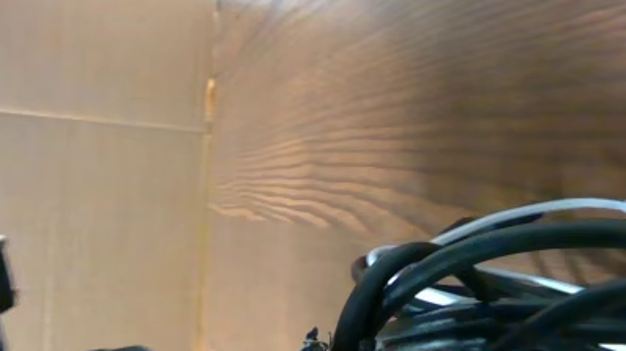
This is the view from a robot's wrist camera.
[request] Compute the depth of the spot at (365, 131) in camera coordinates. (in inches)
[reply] 14.4 inches or so.
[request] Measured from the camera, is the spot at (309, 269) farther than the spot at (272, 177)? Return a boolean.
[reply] false
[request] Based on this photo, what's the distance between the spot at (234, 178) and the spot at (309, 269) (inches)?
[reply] About 10.5 inches, straight-line.
